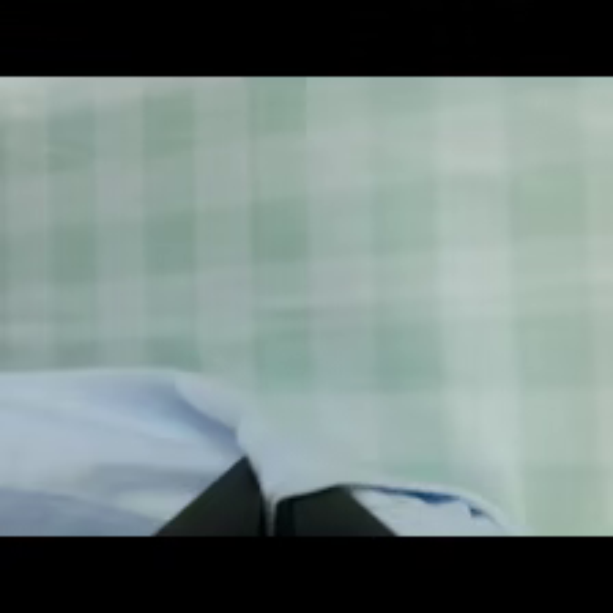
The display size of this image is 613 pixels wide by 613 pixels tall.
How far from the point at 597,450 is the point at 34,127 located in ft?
1.433

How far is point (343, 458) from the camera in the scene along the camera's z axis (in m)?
0.389

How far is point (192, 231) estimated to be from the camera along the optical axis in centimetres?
42.4

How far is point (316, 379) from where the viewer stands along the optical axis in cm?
39.6

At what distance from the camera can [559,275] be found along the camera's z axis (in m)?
0.348

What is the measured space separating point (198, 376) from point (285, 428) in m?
0.070

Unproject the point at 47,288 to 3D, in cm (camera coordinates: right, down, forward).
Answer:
(-16.1, -3.8, 46.2)

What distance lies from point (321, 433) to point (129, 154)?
236 millimetres

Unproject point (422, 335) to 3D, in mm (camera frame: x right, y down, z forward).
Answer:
(93, -3, 374)

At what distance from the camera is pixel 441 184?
0.370 meters

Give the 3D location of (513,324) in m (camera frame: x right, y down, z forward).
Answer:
(0.140, -0.009, 0.356)

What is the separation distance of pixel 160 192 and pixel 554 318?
0.866 ft

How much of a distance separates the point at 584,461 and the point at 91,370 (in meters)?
0.320

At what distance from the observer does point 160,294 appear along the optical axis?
43.2 centimetres

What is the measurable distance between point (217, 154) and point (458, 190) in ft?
0.520

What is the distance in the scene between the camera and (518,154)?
356mm

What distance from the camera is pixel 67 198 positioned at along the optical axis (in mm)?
458

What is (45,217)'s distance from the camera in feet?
1.521
